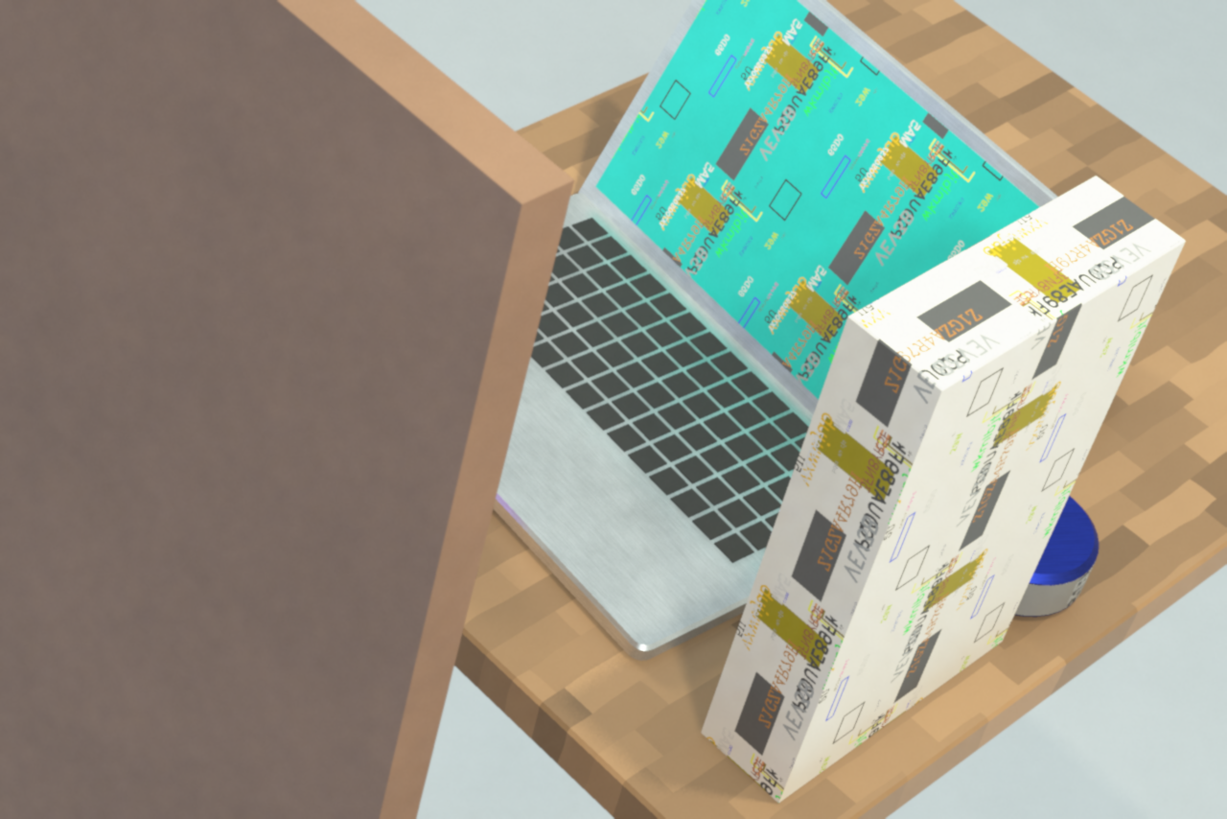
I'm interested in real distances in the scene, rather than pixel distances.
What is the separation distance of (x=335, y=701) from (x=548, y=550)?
1.776 feet

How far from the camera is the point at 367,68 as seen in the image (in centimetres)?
74.6

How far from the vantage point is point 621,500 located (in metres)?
1.467

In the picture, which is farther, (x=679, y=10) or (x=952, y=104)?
(x=679, y=10)

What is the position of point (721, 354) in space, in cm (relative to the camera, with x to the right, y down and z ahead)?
(6.3, -3.2, 157.1)

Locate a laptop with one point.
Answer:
[727,300]

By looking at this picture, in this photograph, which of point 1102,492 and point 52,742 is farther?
point 1102,492

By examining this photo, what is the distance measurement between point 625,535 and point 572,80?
160.1 centimetres

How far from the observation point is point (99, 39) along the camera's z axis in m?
0.836

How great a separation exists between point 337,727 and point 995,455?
0.461m

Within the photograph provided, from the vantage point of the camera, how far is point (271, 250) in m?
0.813

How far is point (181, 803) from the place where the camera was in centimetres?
100.3

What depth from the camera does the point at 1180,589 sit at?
60.84 inches

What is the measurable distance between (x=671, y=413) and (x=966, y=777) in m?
0.943

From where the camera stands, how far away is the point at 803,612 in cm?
127.7

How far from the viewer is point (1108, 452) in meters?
1.597

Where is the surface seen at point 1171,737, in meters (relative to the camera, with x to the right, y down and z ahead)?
(0.512, 0.301, 2.449)

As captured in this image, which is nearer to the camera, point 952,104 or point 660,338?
point 660,338
